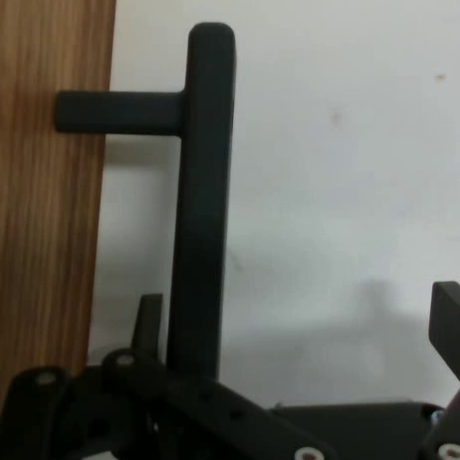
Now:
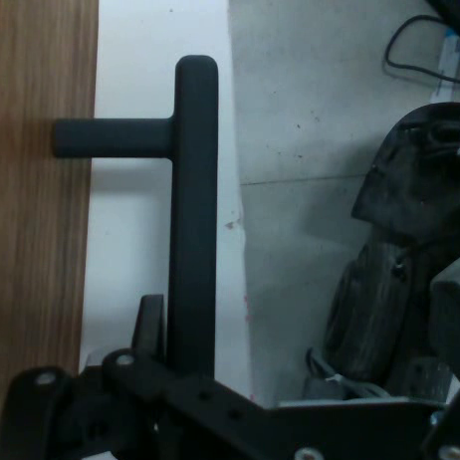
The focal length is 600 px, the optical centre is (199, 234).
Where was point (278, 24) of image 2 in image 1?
out of view
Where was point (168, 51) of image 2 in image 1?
out of view
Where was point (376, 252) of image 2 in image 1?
out of view
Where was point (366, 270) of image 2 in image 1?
out of view
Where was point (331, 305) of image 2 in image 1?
out of view
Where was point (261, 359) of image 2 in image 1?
out of view
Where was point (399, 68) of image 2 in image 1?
out of view
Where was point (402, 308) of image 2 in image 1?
out of view
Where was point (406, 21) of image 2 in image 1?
out of view
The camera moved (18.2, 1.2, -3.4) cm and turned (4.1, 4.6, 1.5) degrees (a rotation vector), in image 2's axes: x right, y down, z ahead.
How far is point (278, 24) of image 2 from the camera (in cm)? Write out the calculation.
Same point in image 1: out of view, so can't triangulate
Depth: about 82.8 cm
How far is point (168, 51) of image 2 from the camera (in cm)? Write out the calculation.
Same point in image 1: out of view, so can't triangulate
Depth: about 27.5 cm
